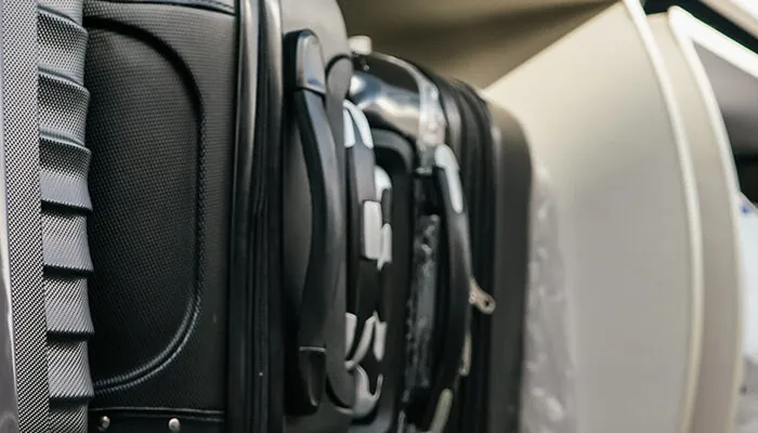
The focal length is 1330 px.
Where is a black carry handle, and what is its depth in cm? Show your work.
Location: (322, 219)
Opposite edges: (312, 34), (315, 410)
Size in the image = sqrt((315 - 312)**2 + (410 - 34)**2) = 376 px
Actual size ~ 21.0 cm
Depth = focal length * actual size / size in the image = 1330 * 21.0 / 376 = 74.3 cm
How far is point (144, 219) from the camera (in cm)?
73.3
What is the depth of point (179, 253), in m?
0.73
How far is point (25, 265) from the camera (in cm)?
62.2
